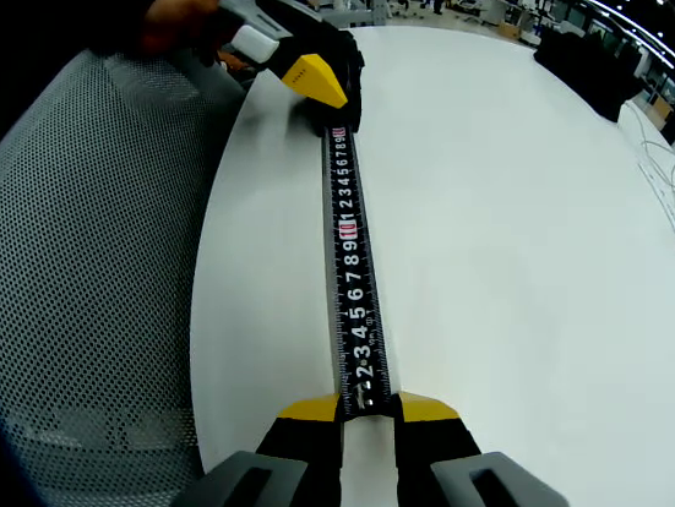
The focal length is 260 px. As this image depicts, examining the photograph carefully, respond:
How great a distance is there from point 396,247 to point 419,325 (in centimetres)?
5.0

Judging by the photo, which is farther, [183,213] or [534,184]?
[183,213]

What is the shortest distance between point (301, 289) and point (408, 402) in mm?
89

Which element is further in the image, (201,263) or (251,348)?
(201,263)

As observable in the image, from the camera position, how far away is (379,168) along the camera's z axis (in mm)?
189

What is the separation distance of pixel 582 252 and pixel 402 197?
156 millimetres

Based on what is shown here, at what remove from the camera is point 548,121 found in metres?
0.213

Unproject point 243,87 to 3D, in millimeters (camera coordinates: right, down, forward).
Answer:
(-136, -232, 294)

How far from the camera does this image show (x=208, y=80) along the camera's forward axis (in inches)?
9.62

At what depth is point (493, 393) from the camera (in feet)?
0.366

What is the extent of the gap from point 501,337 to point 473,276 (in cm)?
4.2

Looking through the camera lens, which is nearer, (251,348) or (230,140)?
(251,348)

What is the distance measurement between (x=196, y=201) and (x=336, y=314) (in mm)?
178

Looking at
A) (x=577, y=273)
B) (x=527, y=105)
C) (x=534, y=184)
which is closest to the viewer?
(x=577, y=273)

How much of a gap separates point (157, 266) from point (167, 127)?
0.138 meters

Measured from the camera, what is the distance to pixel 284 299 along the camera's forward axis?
0.152 metres

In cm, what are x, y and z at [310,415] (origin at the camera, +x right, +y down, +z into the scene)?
(-1.1, 5.8, 8.1)

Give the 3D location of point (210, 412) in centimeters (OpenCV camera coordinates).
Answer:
(-8.1, 9.5, 12.5)

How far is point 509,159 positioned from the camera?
0.185m

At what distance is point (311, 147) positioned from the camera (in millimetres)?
209

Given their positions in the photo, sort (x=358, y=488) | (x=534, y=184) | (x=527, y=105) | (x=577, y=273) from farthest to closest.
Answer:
(x=527, y=105)
(x=534, y=184)
(x=577, y=273)
(x=358, y=488)

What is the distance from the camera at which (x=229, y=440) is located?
0.116 meters

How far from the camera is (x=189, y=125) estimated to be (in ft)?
0.721
